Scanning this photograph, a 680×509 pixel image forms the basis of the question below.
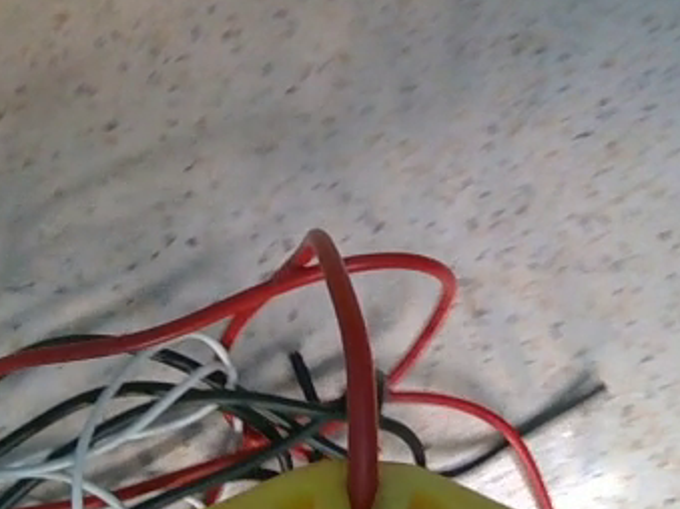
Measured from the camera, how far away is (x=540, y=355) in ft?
0.703

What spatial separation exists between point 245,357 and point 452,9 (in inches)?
4.29

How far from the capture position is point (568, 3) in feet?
0.714

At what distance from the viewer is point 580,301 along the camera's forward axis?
217 millimetres

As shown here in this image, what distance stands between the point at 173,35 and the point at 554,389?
139 mm

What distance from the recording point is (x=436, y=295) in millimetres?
209

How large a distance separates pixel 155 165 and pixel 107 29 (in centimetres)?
3.6

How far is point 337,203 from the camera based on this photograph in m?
0.205

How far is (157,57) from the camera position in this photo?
197 millimetres

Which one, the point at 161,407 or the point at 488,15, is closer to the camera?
the point at 161,407

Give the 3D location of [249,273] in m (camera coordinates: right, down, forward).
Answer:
(-0.023, 0.005, 0.200)

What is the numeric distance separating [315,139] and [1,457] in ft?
0.359

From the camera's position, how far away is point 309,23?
0.204 meters

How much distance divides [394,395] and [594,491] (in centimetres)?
6.4

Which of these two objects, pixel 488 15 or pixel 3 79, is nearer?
pixel 3 79

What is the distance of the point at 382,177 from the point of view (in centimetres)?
20.7

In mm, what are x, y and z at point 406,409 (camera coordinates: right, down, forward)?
(17, 41, 207)

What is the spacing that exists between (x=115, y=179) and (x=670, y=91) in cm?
15.7

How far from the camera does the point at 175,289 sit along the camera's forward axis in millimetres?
197

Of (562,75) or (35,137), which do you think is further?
(562,75)

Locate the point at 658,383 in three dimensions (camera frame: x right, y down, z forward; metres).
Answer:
(0.090, 0.036, 0.221)
